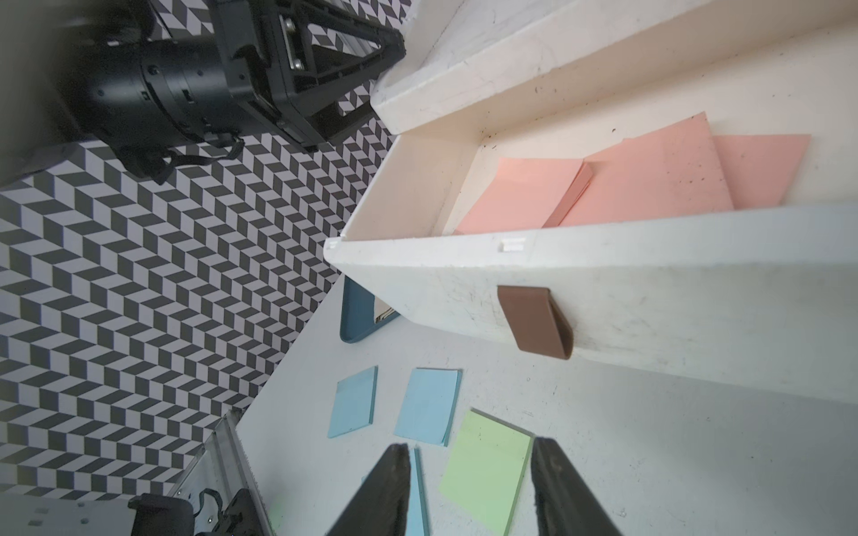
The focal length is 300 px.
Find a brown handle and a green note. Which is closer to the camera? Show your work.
Brown handle: pixel (534, 320), depth ≈ 11.1 cm
Green note: pixel (488, 468), depth ≈ 28.0 cm
Depths: 11.1 < 28.0
Answer: brown handle
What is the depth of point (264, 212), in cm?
57.4
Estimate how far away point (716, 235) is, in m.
0.07
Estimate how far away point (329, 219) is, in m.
0.66
